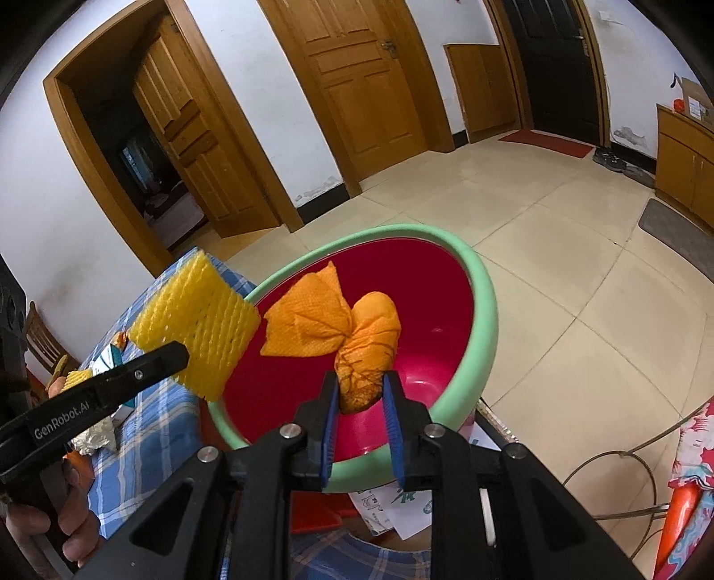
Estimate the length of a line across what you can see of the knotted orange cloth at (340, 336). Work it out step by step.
Actual size ≈ 5.7 cm
Edge pixels: (283, 295), (387, 370)
Apparent size = √((387 - 283)² + (370 - 295)²) = 128 px
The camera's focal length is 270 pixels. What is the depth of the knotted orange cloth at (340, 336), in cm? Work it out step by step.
Distance = focal length · actual size / apparent size = 270 · 5.7 / 128 = 12.0 cm
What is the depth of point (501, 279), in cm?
84.0
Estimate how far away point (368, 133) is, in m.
1.67
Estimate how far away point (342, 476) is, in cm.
12.6
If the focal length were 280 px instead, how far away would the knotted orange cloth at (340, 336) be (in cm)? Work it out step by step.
Distance = focal length · actual size / apparent size = 280 · 5.7 / 128 = 12.5 cm
